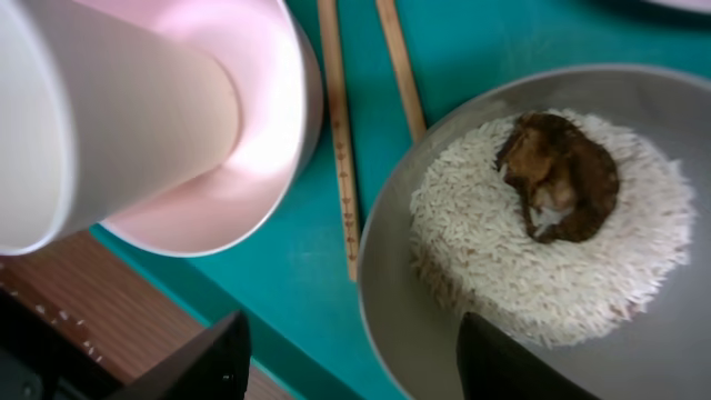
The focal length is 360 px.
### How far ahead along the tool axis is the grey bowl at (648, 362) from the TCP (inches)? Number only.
1.1

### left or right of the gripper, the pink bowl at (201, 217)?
left

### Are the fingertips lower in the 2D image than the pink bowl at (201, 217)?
yes

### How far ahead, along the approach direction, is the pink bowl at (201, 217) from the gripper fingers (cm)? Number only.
6.7

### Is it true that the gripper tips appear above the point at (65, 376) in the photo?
yes

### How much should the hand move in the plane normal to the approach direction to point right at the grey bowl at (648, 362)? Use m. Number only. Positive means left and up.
-0.115, -0.045

